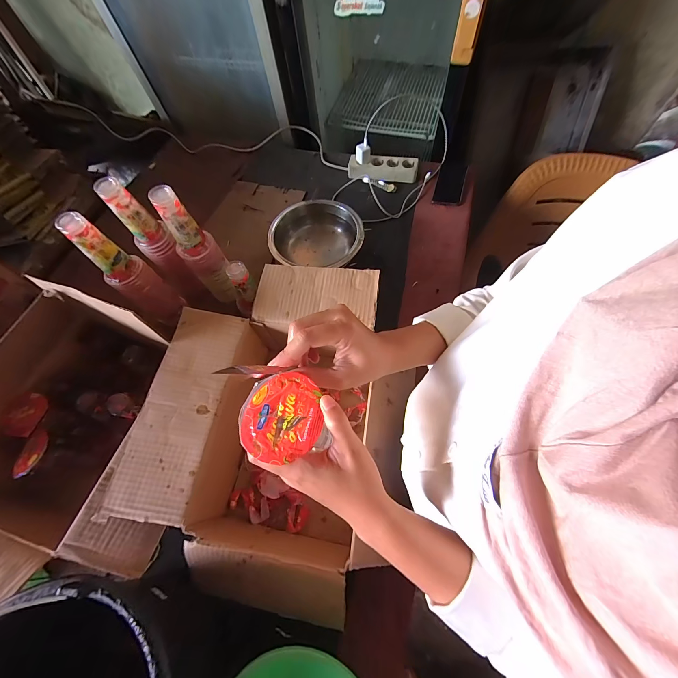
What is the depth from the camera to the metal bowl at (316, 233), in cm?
73.6
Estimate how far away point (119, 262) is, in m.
0.55
